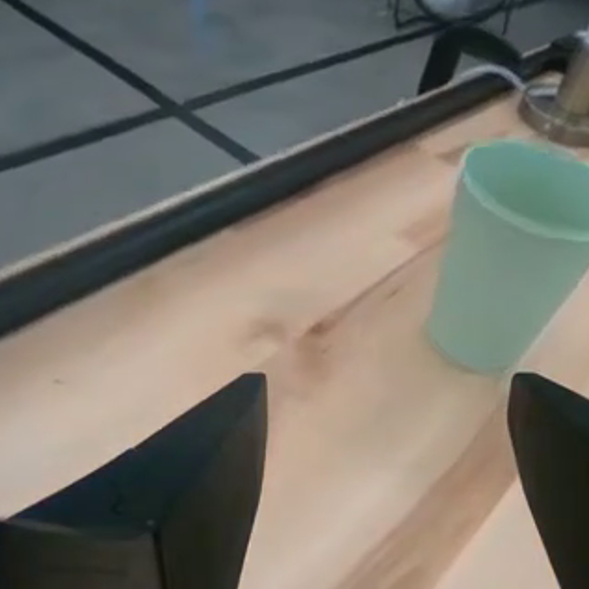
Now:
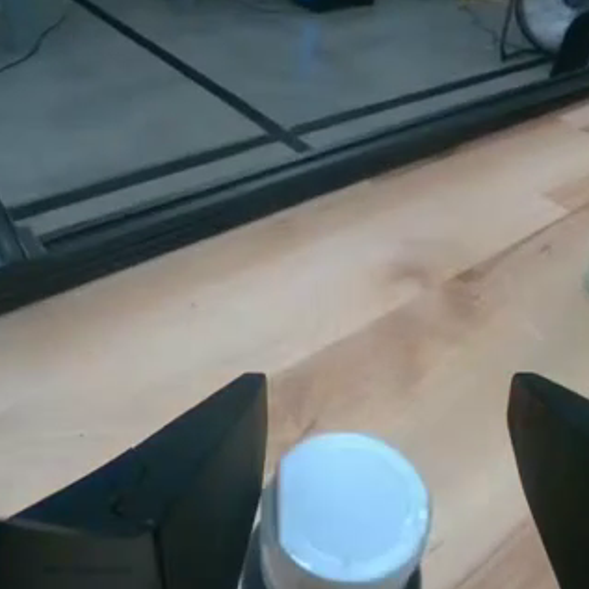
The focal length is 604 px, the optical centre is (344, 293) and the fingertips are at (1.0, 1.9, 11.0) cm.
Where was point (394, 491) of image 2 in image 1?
out of view
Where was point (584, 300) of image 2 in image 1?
[423, 345]
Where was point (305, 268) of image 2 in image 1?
[167, 331]
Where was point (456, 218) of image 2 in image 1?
[313, 265]
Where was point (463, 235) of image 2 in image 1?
[319, 283]
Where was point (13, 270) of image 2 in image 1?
out of view
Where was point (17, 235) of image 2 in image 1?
out of view
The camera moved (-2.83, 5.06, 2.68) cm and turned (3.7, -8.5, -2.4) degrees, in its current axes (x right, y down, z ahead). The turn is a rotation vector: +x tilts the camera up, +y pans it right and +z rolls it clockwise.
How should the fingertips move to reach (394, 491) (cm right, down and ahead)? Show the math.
Match in image 1: out of view, so can't triangulate
Estimated depth ≈ 9.2 cm
Right of the camera = (x - centre x) * depth / focal length = (394 - 344) * 9.2 / 604 = 0.8 cm
Down from the camera = (y - centre y) * depth / focal length = (491 - 293) * 9.2 / 604 = 3.0 cm
Offset = (right, down, depth) - fingertips = (0.8, 3.0, 9.2) - (1.0, 1.9, 11.0) = (-0.2, 1.1, -1.8) cm
Between the fingers? yes
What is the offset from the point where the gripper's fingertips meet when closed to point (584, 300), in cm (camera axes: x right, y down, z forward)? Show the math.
Match in image 1: (423, 345)
Lens distortion: small
With the camera's turn undone = (423, 345) rotated by (-3.7, 8.5, 2.4) degrees = (514, 392)
Parallax in y = 392 - 300 = 92 px
Pixels from centre = 392 - 293 = 99 px
Depth = (focal length * move down - pixels from centre * move ahead) / parallax = (604 * 5.06 - 99 * 2.68) / 92 = (3056.24 - 265.32) / 92 = 2790.92 / 92 = 30.3 cm
Right of the camera = (x - centre x) * depth / focal length = (584 - 344) * 30.3 / 604 = 12.0 cm
Down from the camera = (y - centre y) * depth / focal length = (300 - 293) * 30.3 / 604 = 0.4 cm
Offset = (right, down, depth) - fingertips = (12.0, 0.4, 30.3) - (1.0, 1.9, 11.0) = (11.0, -1.5, 19.3) cm
Between the fingers? no
